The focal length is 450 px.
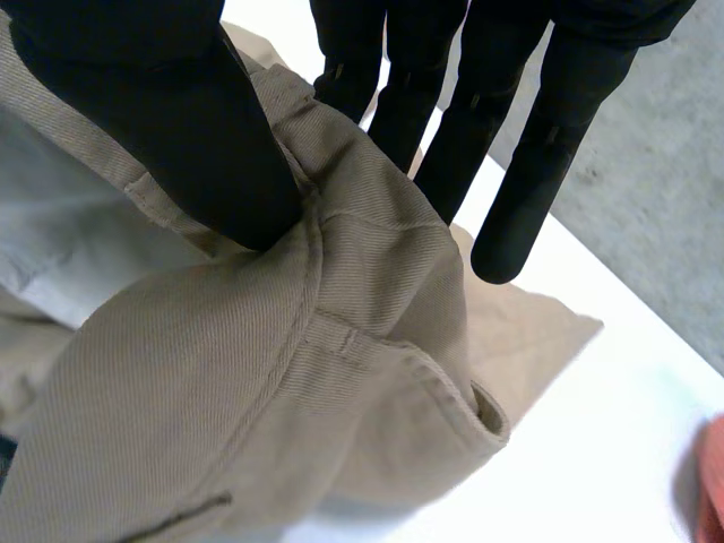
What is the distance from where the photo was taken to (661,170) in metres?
0.555

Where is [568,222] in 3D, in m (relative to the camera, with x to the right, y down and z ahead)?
(0.302, -0.065, 0.637)

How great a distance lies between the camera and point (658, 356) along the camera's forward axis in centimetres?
52.1

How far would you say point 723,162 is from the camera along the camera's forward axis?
51.8 centimetres

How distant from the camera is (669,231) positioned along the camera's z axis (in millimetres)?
569

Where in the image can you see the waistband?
(62,113)

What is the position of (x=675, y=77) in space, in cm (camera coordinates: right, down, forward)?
(37.5, -22.5, 52.0)

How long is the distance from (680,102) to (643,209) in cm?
13.3

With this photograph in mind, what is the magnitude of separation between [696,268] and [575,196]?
17.3cm

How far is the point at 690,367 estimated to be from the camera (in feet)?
1.779

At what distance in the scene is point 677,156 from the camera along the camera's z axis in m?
0.541

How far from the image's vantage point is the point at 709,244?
549 mm

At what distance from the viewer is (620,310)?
0.544 metres
